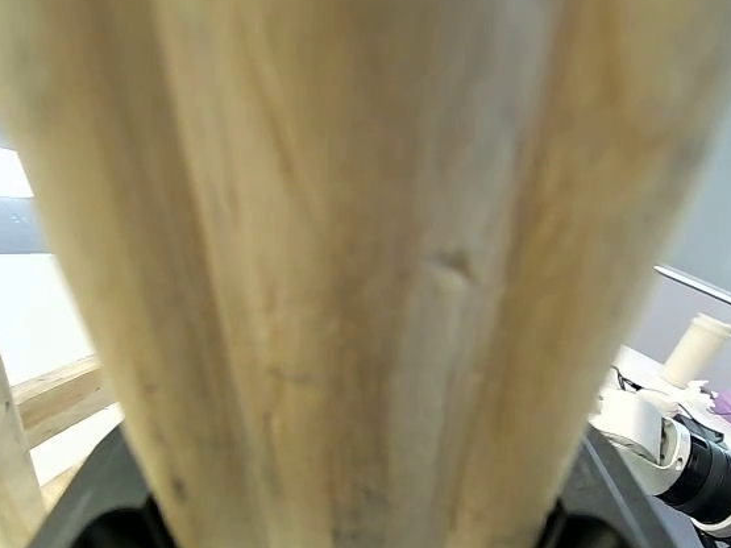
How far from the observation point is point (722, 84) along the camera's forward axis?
0.038 metres

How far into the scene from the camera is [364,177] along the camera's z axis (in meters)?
0.039

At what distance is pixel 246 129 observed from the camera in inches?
1.48

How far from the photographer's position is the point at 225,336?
4.4 cm

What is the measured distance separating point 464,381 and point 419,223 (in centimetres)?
1.9

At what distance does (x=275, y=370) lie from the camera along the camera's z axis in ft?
0.147

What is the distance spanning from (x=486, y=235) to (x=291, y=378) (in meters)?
0.027

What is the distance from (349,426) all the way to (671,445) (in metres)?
0.329

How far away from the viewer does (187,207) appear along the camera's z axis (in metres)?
0.040

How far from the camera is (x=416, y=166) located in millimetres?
39

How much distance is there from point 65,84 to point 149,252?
0.016 meters

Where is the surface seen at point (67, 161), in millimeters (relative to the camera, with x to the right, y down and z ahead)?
(-28, -11, 39)

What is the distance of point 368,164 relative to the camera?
0.038 metres

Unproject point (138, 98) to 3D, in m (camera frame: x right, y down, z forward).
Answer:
(-0.021, -0.016, 0.037)

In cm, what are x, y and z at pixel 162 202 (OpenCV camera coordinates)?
(-2.0, -0.7, 4.0)

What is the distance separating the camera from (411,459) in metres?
0.048

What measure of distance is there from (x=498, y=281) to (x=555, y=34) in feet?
0.075
